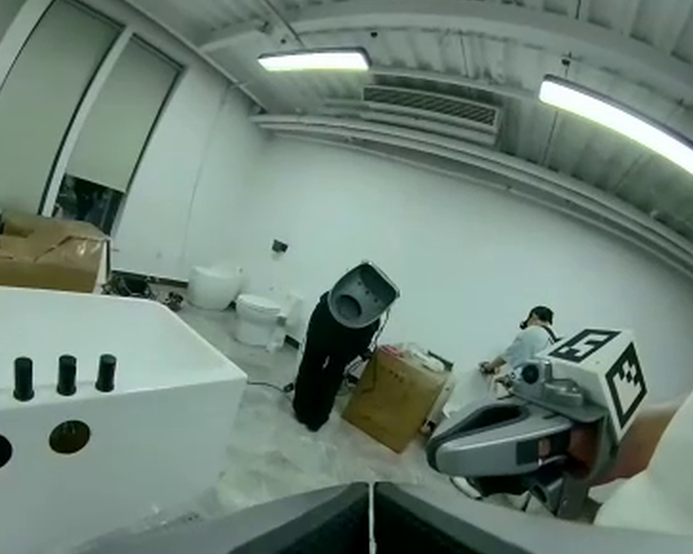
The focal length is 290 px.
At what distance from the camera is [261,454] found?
1.31 metres

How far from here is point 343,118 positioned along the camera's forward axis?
307.9 cm

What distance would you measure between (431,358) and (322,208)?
2.16 m

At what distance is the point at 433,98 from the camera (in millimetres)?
2315

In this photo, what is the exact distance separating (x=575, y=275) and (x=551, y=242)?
39.1cm

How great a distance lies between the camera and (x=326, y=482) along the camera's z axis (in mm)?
1266

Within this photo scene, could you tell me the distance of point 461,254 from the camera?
2768mm

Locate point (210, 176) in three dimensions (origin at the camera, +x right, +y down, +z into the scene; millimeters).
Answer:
(-1742, -1350, 3631)

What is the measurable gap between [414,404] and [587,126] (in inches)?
100.24

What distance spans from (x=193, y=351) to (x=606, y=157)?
10.429 feet

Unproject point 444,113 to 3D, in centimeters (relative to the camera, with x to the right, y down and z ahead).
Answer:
(80.2, -144.0, 234.4)

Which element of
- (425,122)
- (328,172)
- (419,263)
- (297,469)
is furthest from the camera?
(328,172)

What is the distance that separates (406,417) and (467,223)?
1988 mm

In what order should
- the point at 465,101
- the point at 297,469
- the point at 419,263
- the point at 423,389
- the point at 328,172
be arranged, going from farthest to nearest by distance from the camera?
the point at 328,172 > the point at 419,263 > the point at 465,101 > the point at 423,389 > the point at 297,469

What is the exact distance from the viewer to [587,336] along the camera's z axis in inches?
8.58

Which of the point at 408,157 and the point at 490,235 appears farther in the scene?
the point at 408,157

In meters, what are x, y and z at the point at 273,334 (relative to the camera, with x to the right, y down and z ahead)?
(-0.764, 0.571, 2.902)

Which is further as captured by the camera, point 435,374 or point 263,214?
point 263,214

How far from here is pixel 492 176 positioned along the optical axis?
269.9 centimetres

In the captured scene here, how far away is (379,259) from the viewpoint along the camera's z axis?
310.3cm

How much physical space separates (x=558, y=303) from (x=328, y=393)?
7.382 feet

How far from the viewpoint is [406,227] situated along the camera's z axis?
305.4 centimetres

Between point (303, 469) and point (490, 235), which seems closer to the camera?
point (303, 469)
